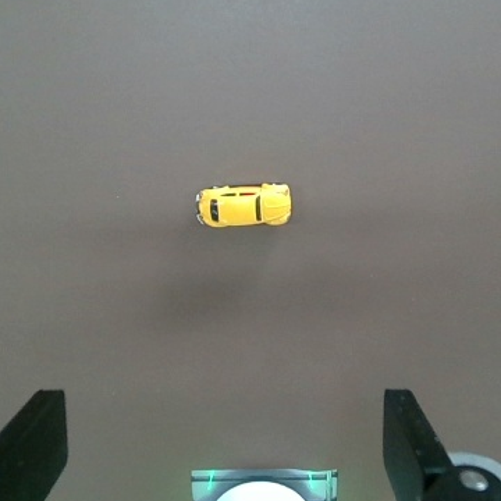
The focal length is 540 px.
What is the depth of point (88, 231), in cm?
64.6
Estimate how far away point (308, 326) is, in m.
0.672
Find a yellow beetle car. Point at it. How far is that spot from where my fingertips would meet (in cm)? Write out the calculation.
Where the fingertips would meet: pixel (226, 397), depth ~ 16.4 cm
Yellow beetle car: pixel (223, 205), depth ~ 60.5 cm
Ahead = object depth - fingertip depth = 60.5 - 16.4 = 44.1 cm
Right of the fingertips ~ -3.1 cm
Down from the fingertips ~ -5.0 cm
Total distance = sqrt(ahead**2 + right**2 + down**2) = sqrt(44.1**2 + (-3.1)**2 + (-5.0)**2) = 44.5 cm
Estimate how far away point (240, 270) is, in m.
0.657
